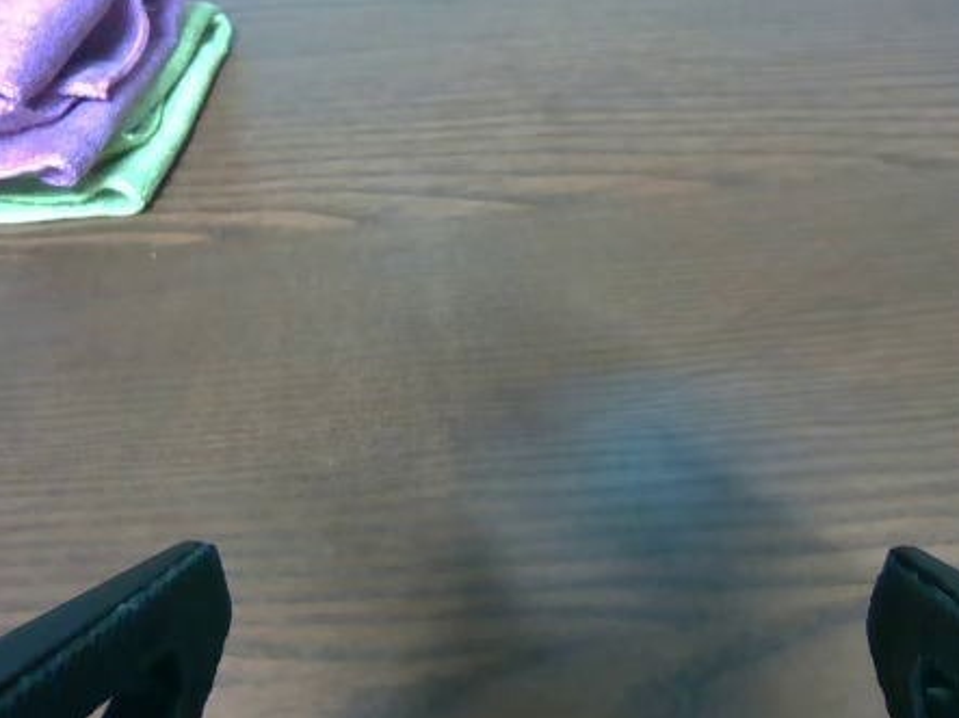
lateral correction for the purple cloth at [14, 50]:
left
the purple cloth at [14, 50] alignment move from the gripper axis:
19.7 cm to the left, then 5.3 cm up
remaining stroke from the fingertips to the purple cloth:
20.9 cm
